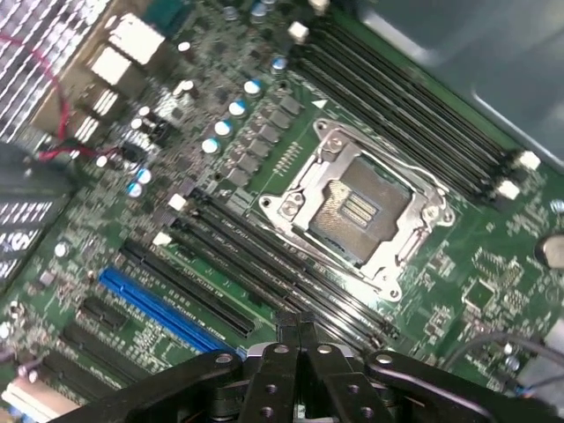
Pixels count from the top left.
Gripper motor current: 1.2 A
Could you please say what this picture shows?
It shows a black gripper over a green computer motherboard with a processor socket and several long slots.
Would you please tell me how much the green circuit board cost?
Sorry, I can't tell its price.
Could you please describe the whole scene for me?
The photo looks down on a green circuit board inside a metal case, with a metal-framed processor socket, long black memory slots on both sides of it, and black and blue expansion slots towards the lower left. A black gripper reaches in from the bottom edge. Some red wires are visible at the upper left, and a dark cable is at the lower right.
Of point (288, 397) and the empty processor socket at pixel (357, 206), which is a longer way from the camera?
empty processor socket at pixel (357, 206)
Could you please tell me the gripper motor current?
The gripper motor current is 1.2 A.
